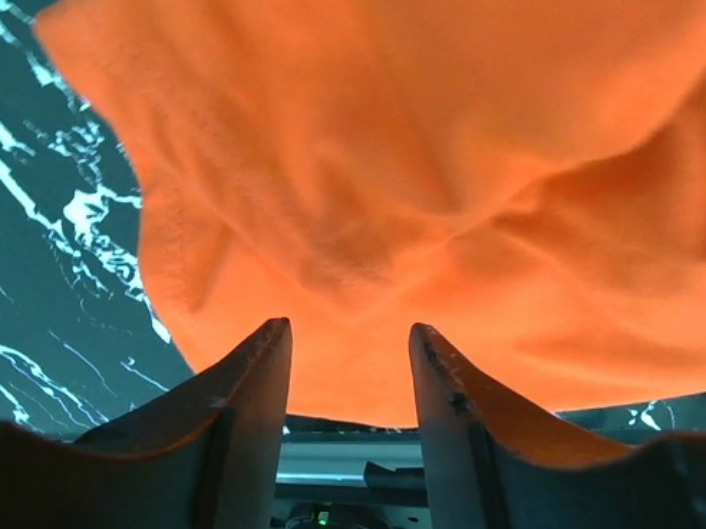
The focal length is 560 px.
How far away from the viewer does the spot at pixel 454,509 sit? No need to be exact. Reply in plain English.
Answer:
Roughly 9 cm.
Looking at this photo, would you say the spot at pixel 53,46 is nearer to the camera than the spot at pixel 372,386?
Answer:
Yep
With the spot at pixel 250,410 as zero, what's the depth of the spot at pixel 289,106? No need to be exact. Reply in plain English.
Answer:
Close to 4 cm.
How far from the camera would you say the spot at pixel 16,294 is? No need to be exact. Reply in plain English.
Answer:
It's about 27 cm away.
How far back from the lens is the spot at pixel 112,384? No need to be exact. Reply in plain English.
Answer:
Somewhere near 31 cm.
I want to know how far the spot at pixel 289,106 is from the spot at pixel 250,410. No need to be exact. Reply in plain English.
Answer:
The distance is about 8 cm.
